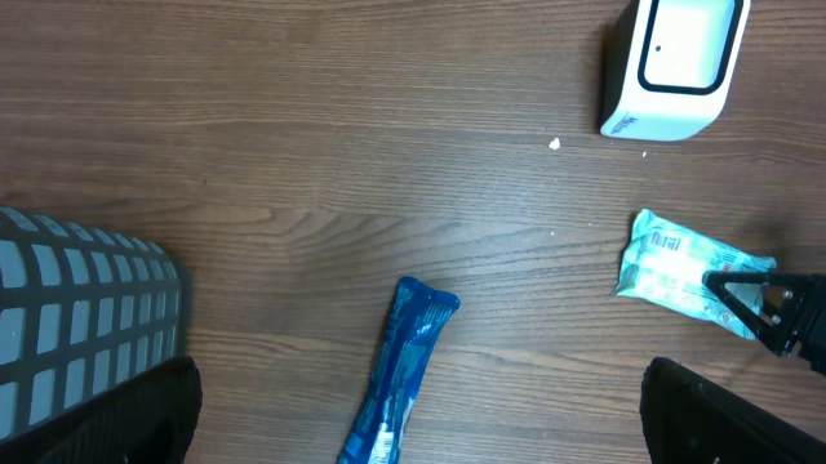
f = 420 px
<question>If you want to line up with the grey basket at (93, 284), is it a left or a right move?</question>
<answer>left</answer>
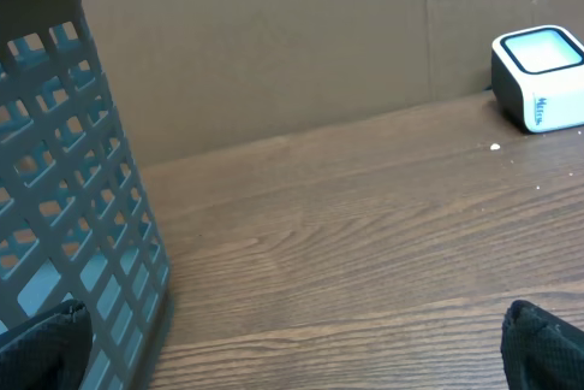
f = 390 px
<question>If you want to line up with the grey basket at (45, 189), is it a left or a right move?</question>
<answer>left</answer>
